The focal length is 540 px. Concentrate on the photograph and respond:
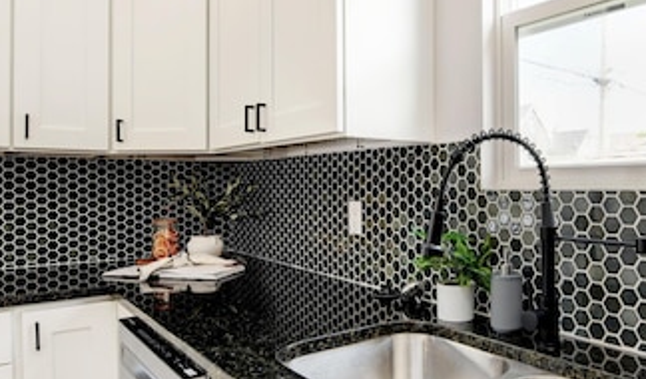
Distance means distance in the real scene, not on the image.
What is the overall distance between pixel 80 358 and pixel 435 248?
141cm

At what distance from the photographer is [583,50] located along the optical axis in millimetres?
1226

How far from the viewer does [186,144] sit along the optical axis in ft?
7.64

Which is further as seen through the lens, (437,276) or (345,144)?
(345,144)

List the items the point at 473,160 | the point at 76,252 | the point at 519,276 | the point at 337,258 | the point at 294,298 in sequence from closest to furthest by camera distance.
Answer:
the point at 519,276 → the point at 473,160 → the point at 294,298 → the point at 337,258 → the point at 76,252

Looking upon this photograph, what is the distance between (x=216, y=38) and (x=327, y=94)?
92 cm

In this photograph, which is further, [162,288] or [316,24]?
[162,288]

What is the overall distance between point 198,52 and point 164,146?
40 centimetres

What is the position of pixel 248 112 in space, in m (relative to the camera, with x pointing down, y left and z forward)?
(-0.26, 0.23, 1.95)

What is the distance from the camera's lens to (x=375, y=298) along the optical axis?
5.37 feet

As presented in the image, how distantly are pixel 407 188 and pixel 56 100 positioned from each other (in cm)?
144

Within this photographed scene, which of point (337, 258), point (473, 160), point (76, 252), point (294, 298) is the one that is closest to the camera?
point (473, 160)

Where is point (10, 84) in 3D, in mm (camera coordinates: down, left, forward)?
(-368, 1086, 2219)

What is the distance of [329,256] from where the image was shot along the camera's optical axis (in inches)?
81.7

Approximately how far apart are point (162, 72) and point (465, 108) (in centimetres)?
138

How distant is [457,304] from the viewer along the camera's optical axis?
4.27 ft

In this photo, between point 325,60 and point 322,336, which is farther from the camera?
point 325,60

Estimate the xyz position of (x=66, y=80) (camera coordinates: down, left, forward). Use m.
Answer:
(-0.41, 0.94, 2.31)

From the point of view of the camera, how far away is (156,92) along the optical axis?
2362mm

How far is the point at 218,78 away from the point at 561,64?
4.43ft

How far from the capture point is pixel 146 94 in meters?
2.37

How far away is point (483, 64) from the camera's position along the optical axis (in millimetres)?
1400

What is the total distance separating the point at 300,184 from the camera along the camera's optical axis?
2321 mm
